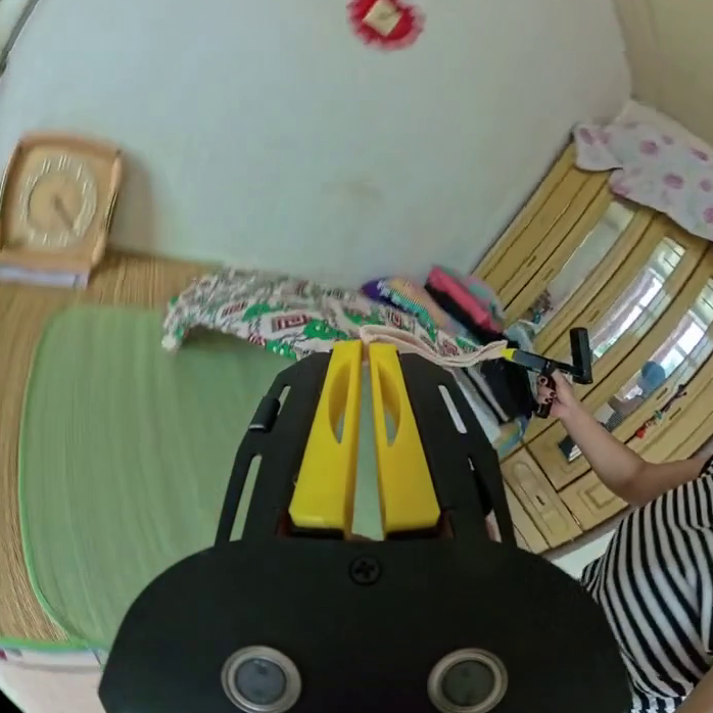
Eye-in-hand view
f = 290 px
Q1. How much distance separates the camera from point x=551, y=504 in m? Tell me briefly.
A1. 1.41 m or so.

Q2. Looking at this photo, what's the depth of point x=564, y=168 in m? Tell me briefly.
A2. About 1.32 m from the camera.

Q3. Say the depth of point x=467, y=230. Give it in m. Tell me briefly.
A3. Somewhere near 1.49 m.

